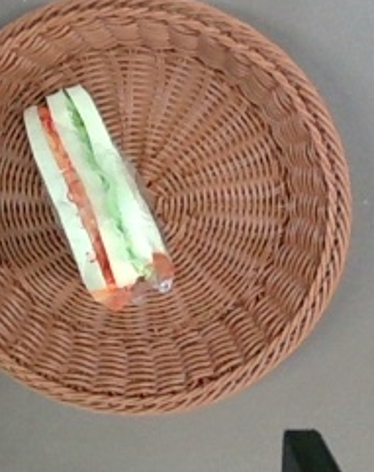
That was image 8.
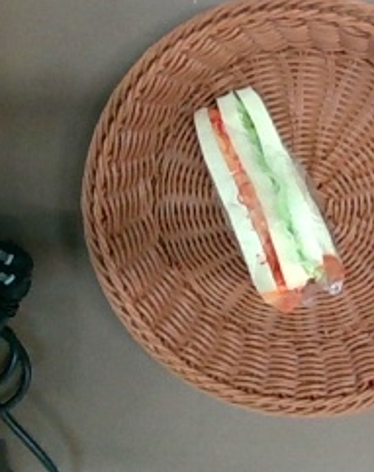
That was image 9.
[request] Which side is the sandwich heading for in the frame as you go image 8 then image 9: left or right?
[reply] Right.
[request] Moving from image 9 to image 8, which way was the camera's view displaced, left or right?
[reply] Right.
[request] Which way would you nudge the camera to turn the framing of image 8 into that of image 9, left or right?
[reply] Left.
